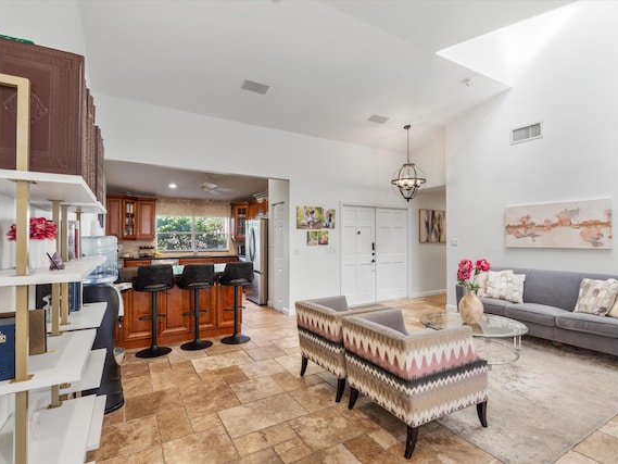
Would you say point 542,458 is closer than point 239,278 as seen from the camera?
Yes

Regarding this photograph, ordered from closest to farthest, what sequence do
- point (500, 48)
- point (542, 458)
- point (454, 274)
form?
point (542, 458), point (500, 48), point (454, 274)

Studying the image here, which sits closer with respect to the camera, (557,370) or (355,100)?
(557,370)

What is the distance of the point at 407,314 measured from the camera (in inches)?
221

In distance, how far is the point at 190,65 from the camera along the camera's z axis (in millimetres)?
3837

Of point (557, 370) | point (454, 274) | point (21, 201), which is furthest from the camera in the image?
point (454, 274)

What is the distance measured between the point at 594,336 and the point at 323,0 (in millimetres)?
4465

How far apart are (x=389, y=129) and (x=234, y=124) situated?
2.79 m

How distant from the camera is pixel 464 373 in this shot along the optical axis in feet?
7.10

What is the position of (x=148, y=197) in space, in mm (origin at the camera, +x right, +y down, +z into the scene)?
(-3874, -838, 8007)

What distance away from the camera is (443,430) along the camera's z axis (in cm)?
230

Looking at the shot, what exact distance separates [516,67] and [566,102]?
3.25 feet

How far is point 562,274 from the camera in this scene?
4.26m

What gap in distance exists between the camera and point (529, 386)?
296 cm

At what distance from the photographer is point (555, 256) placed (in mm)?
4533

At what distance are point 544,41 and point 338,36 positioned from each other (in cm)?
336

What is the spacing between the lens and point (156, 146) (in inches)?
176

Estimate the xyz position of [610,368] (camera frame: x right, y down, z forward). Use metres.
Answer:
(3.14, 1.42, 3.31)

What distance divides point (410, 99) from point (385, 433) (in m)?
4.56

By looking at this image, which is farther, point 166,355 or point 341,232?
point 341,232

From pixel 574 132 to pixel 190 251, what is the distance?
831 centimetres

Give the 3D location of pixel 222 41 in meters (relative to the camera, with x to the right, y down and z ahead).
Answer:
(-0.93, -2.04, 3.53)

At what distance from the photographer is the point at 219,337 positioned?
4502 millimetres
